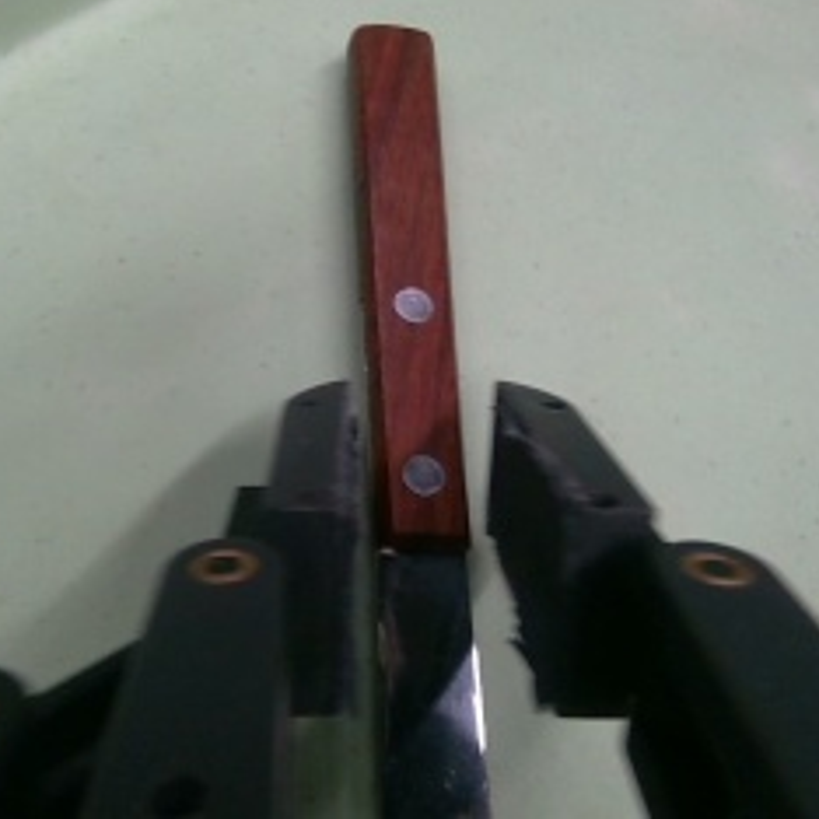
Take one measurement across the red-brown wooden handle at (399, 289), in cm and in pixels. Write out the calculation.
True size: about 1.2 cm
Edge pixels: (364, 292), (448, 286)
Size in pixels = sqrt((448 - 364)^2 + (292 - 286)^2) = 84 px
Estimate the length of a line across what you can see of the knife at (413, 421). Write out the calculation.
True size: about 1.1 cm
Edge pixels: (373, 423), (457, 419)
Size in pixels = sqrt((457 - 373)^2 + (423 - 419)^2) = 84 px
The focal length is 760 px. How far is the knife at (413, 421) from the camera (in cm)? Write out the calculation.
Distance from the camera = focal length * true size / size in pixels = 760 * 1.1 / 84 = 10.0 cm
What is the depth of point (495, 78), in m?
0.157
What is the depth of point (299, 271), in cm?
13.2
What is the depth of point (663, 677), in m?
0.063
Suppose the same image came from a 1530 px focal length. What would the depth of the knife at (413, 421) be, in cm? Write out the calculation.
Distance from the camera = focal length * true size / size in pixels = 1530 * 1.1 / 84 = 20.0 cm
